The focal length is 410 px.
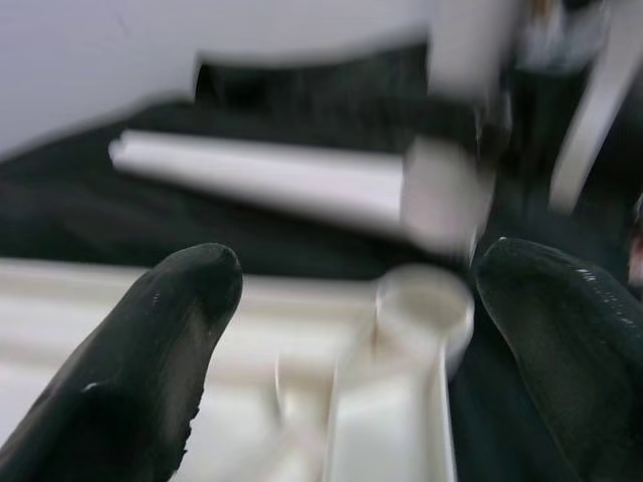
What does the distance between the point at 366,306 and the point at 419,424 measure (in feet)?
0.264

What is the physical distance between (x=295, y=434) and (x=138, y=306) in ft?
0.570

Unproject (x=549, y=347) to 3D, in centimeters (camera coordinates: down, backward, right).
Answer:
(2.1, -7.6, 4.2)

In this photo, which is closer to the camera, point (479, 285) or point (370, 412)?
point (479, 285)

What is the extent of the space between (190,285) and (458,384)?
8.45 inches

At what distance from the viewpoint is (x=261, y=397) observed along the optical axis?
230 mm

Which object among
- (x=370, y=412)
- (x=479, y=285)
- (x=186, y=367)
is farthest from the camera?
(x=370, y=412)

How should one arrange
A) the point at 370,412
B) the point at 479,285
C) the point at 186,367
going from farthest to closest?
the point at 370,412
the point at 479,285
the point at 186,367

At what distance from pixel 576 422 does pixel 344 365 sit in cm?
18.6

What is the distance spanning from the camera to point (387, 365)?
0.246 metres

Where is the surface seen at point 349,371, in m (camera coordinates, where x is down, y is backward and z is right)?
(0.080, -0.244, 0.014)

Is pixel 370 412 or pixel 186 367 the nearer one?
pixel 186 367

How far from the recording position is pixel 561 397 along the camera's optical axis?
0.072 meters

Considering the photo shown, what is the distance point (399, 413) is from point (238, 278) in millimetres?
165

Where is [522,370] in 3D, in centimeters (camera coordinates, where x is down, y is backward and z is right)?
(2.8, -8.5, 4.1)

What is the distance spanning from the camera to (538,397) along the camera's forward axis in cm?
7.8

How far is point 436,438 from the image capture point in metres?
0.210

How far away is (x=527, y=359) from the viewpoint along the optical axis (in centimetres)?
8.3

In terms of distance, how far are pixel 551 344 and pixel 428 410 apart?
0.543 feet

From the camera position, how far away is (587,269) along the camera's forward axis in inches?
2.86

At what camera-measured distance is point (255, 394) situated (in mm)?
231

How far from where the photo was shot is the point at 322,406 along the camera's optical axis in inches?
8.95
